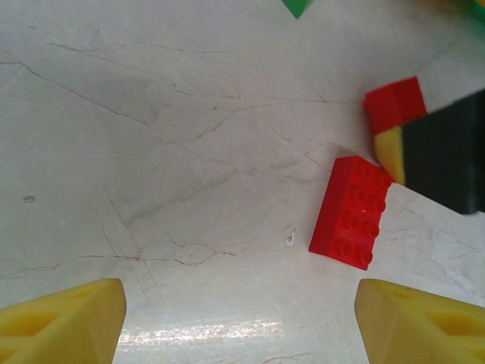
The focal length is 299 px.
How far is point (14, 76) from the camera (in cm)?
13.0
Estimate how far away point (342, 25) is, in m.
0.20
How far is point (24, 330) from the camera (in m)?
0.07
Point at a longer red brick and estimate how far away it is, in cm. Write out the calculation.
Location: (350, 214)
Edges: (338, 260), (367, 160)
Size in pixels = sqrt((367 - 338)^2 + (260 - 160)^2) = 104 px
True size: about 6.3 cm
Depth = focal length * true size / size in pixels = 299 * 6.3 / 104 = 18.1 cm
